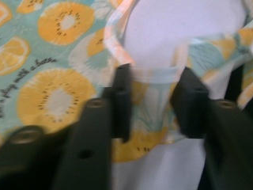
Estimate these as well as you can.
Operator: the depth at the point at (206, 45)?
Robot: 11.8 cm
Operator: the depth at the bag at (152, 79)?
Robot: 10.2 cm
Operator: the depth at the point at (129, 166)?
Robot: 10.3 cm
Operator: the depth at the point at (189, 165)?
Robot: 10.1 cm
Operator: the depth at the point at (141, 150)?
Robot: 9.8 cm
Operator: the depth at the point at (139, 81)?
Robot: 10.4 cm
